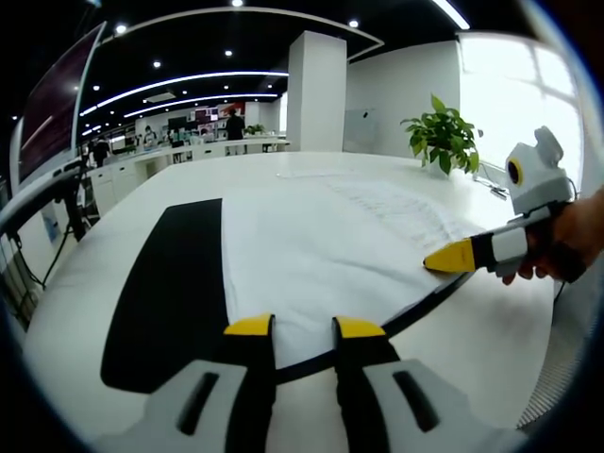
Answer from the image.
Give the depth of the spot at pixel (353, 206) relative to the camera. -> 286 mm or so.
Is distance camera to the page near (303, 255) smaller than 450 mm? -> yes
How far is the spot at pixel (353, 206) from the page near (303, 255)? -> 138 mm or so.
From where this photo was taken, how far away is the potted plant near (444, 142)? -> It's 622 mm away.
